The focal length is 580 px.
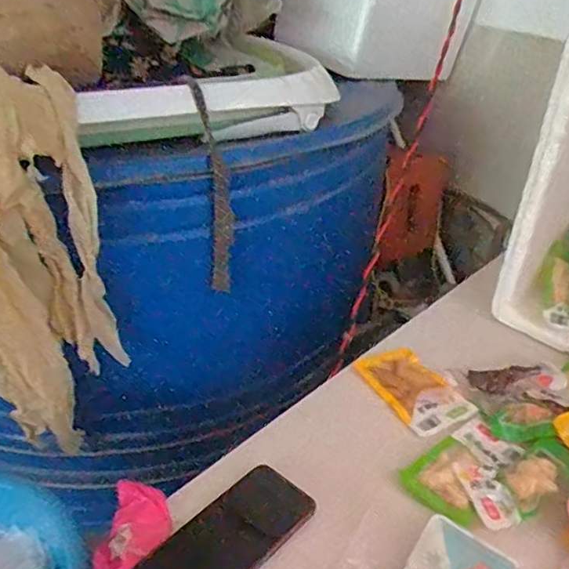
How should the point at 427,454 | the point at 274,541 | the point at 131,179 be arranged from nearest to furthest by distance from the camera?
the point at 274,541, the point at 427,454, the point at 131,179

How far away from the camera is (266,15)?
95.7 cm

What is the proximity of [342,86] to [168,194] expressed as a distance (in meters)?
0.450

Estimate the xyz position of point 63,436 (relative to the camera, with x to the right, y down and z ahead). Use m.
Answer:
(-0.320, 0.222, 0.846)

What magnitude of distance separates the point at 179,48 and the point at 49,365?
1.627 ft

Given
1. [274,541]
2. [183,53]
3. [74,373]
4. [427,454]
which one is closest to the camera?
[274,541]

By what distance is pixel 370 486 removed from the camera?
55.8 centimetres

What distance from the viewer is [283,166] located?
0.794m

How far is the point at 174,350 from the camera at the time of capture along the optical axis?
2.833 ft

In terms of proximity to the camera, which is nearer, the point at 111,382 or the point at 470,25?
the point at 111,382

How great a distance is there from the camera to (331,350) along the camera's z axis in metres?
1.063

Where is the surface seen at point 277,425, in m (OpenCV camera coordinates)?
(-0.007, 0.155, 0.635)

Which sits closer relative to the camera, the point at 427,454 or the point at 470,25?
the point at 427,454

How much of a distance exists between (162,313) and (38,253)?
0.178 m

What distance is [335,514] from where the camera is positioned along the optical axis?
531mm

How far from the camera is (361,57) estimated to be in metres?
1.008

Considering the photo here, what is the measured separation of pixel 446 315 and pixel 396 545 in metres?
0.392

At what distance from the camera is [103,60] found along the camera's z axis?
32.41 inches

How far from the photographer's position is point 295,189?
2.694 feet

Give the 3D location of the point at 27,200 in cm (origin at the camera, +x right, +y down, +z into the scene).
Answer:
(-28.4, -9.2, 66.4)

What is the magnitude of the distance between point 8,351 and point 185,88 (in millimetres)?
385

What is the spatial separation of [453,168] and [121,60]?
0.711 metres

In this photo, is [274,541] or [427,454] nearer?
[274,541]
